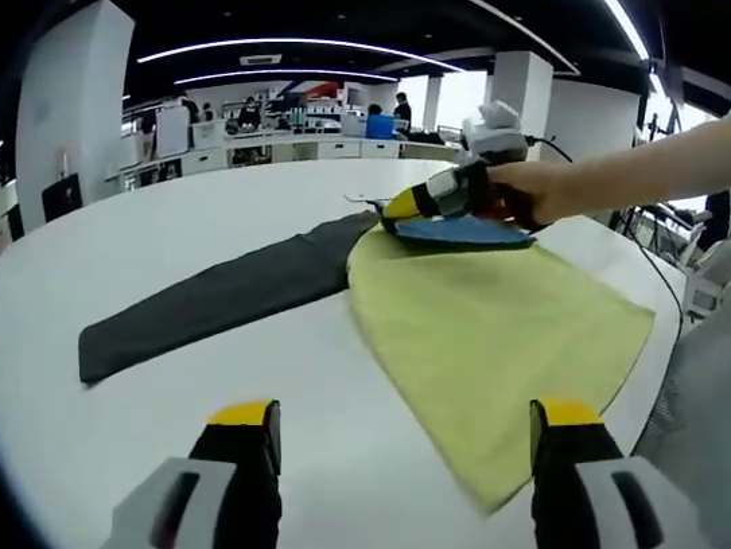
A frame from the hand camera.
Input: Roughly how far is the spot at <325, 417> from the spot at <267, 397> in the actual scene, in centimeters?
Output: Roughly 4.2 cm
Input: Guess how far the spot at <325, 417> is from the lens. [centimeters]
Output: Roughly 15.9 cm
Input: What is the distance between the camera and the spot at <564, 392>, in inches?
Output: Roughly 6.6 in
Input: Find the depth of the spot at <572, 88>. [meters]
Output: Roughly 3.220 m
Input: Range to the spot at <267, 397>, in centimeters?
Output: Roughly 16.9 cm
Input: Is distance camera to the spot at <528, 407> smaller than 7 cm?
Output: No
